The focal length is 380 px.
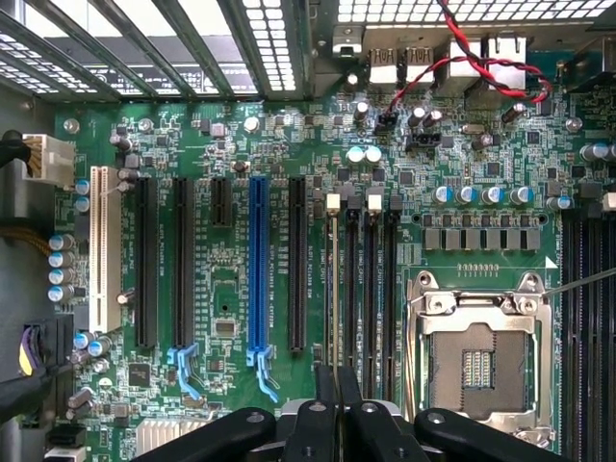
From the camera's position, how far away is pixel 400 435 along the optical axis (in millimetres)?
94

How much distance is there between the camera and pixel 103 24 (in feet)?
0.705

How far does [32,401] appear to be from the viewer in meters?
0.153

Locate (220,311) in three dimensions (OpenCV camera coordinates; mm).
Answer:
(-47, 41, 206)

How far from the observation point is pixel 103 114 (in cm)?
20.8

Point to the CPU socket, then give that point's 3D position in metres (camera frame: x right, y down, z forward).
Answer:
[478, 361], at (0.091, 0.067, 0.199)

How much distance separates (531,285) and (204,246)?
6.94 inches

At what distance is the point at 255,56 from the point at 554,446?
0.244 metres

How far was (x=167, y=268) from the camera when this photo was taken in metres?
0.206

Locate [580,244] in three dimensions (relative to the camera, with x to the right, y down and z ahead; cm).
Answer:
(14.4, 0.5, 19.7)

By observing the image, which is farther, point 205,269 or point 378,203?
point 205,269

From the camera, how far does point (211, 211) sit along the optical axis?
0.205 metres

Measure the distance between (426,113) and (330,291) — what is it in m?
0.108

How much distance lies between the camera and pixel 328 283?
0.203m

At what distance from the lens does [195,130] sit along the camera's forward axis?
20.7 cm

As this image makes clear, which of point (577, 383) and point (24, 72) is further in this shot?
point (577, 383)

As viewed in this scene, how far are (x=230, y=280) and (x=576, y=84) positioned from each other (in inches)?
8.13
